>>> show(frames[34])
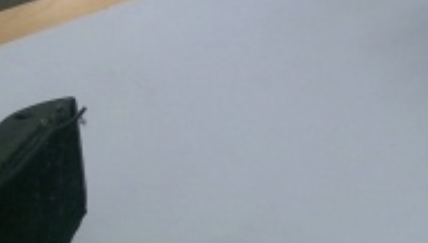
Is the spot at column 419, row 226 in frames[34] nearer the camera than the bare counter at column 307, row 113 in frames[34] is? yep
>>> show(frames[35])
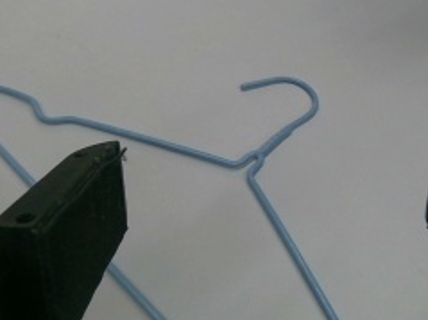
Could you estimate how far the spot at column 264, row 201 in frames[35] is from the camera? Looking through the camera, the spot at column 264, row 201 in frames[35] is about 245 mm away.
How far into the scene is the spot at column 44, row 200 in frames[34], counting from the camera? Relative to the camera, the spot at column 44, row 200 in frames[34] sits at a depth of 82 mm.
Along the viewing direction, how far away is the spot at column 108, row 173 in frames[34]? The z-distance from the camera to the spot at column 108, row 173 in frames[34] is 342 mm.
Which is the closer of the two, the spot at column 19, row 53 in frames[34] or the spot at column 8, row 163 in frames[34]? Of the spot at column 19, row 53 in frames[34] and the spot at column 8, row 163 in frames[34], the lower depth value goes to the spot at column 8, row 163 in frames[34].
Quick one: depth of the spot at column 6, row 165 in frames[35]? The distance from the camera to the spot at column 6, row 165 in frames[35] is 264 mm.
